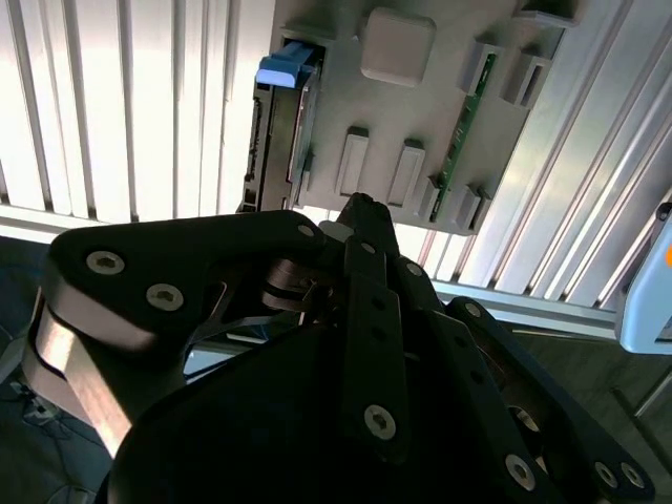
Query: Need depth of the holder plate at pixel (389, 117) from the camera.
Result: Approx. 33.0 cm
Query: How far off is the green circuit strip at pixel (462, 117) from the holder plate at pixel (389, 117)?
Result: Approx. 5.7 cm
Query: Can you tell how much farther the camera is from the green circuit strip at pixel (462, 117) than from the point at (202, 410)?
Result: Approx. 25.8 cm
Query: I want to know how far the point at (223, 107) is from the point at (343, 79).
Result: Approx. 10.1 cm
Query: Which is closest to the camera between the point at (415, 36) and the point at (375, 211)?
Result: The point at (375, 211)
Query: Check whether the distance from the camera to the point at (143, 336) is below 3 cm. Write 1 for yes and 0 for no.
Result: 0
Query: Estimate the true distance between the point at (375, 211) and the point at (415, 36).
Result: Approx. 8.5 cm
